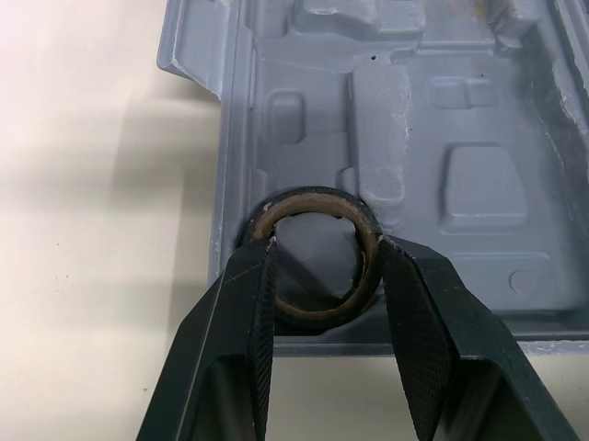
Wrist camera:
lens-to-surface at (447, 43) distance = 142 millimeters
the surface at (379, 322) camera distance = 97 millimeters
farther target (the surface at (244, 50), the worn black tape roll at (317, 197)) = the surface at (244, 50)
